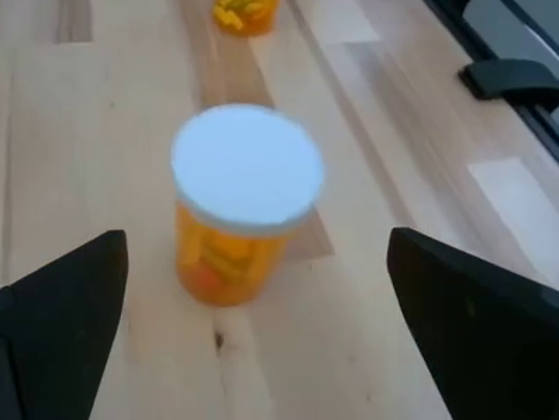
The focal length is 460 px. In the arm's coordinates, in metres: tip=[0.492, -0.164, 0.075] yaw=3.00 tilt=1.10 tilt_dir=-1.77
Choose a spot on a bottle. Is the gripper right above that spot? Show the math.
Bottle: pixel (245, 200)
Where the gripper would land: (227, 364)
Offset right in the picture ≈ -0.003 m
Offset up in the picture ≈ 0.020 m
Picture right, in the arm's axes = (cos(yaw), sin(yaw)) = (cos(3.00), sin(3.00)) = (-0.990, 0.141)
Picture up, in the arm's axes = (-sin(yaw), cos(yaw)) = (-0.141, -0.990)
Move = offset right × picture right + offset up × picture up = -0.003 × (-0.990, 0.141) + 0.020 × (-0.141, -0.990) = (0.000, -0.020) m
Target = tip + move = (0.492, -0.164) + (0.000, -0.020) = (0.492, -0.184) m
Length of the move = √(0.000² + (-0.020)²) = 0.02000 m
Lined up (within 0.02 m)? 0.02000 ≥ 0.02, so no
